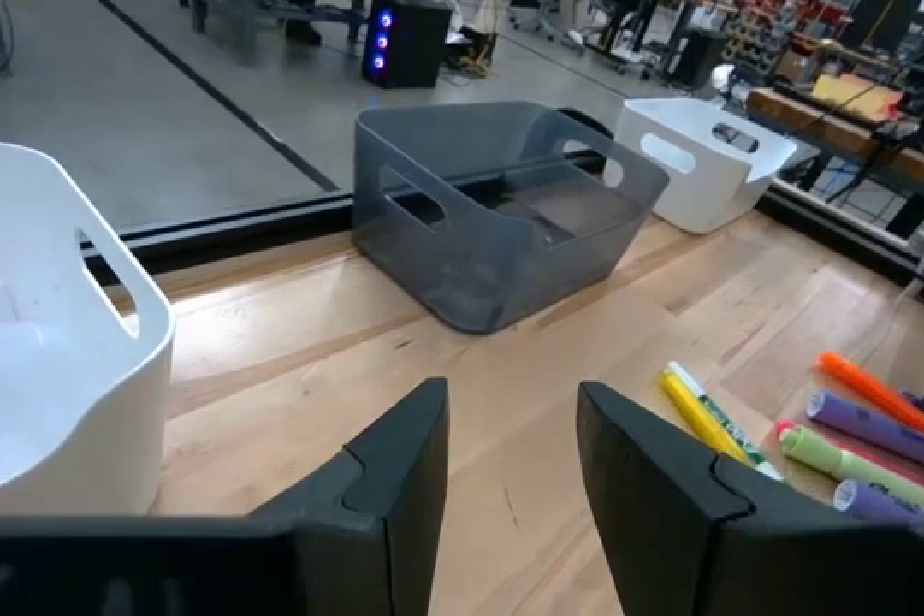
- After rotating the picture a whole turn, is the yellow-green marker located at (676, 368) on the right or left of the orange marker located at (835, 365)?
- Left.
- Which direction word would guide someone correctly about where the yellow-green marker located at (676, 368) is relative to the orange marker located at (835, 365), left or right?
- Left.
